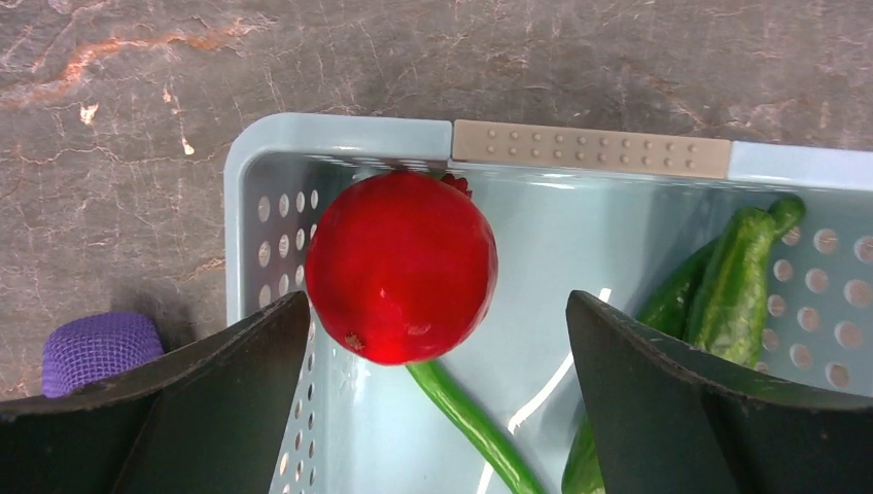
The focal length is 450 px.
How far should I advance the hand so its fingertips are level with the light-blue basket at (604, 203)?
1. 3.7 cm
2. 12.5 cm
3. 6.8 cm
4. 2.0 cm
3

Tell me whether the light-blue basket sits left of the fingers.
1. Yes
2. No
2

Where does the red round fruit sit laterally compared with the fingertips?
Left 1.2 cm

